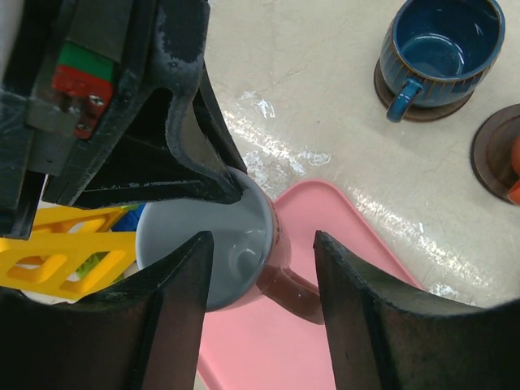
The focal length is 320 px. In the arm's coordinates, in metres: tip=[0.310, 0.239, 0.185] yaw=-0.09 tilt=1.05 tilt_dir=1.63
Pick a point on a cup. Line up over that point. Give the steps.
Cup: pixel (441, 44)
Spot straight below the gripper: (263, 238)
Offset right in the image ≈ 0.127 m
Offset up in the image ≈ 0.178 m
Image right, in the arm's axes = (cos(yaw), sin(yaw)) = (cos(-0.09), sin(-0.09)) = (0.996, -0.090)
Image up, in the arm's axes = (-sin(yaw), cos(yaw)) = (0.090, 0.996)
Move = offset right × image right + offset up × image up = 0.127 × (0.996, -0.090) + 0.178 × (0.090, 0.996) = (0.143, 0.166) m
Goal = tip + move = (0.310, 0.239) + (0.143, 0.166) = (0.453, 0.405) m
Length of the move = √(0.143² + 0.166²) = 0.219 m
Lined up before moving (within 0.02 m)? 0.219 ≥ 0.02, so no
